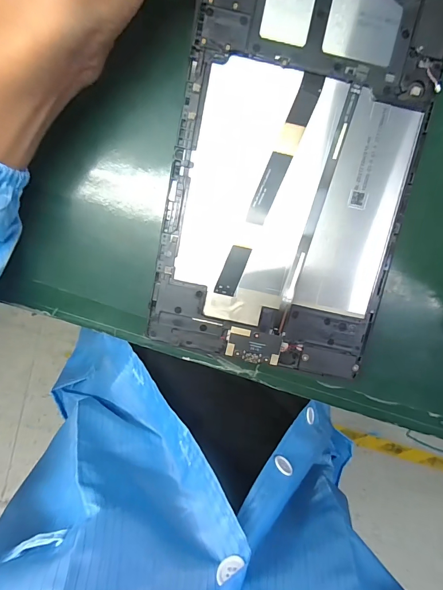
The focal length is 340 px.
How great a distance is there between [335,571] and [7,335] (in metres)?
1.111

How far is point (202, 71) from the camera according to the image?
218mm

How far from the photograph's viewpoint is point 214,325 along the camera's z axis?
23.0cm

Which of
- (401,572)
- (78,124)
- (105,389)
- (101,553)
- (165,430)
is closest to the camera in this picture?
(101,553)

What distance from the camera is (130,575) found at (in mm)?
176

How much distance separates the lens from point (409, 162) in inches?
8.56

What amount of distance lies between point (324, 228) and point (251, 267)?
53 millimetres

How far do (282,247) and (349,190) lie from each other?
5.4 cm

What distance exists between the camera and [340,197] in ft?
0.727

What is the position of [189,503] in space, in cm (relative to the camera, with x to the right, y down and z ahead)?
(-2.5, 16.4, 25.1)

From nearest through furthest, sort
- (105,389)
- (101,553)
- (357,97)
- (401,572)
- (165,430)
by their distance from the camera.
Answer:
(101,553)
(357,97)
(165,430)
(105,389)
(401,572)

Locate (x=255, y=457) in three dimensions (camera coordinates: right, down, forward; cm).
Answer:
(3.7, 17.7, 34.7)

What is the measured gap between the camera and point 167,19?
0.246 meters

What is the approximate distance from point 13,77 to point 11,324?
1.038m

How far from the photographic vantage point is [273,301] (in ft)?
0.739

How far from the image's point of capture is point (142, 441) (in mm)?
309

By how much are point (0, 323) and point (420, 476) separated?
4.724 feet

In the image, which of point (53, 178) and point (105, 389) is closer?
point (53, 178)

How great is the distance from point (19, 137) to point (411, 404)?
32.3cm

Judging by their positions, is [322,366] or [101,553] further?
[322,366]

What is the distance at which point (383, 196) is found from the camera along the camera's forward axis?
0.221 metres

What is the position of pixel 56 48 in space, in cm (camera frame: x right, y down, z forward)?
(-8.1, -12.0, 18.4)
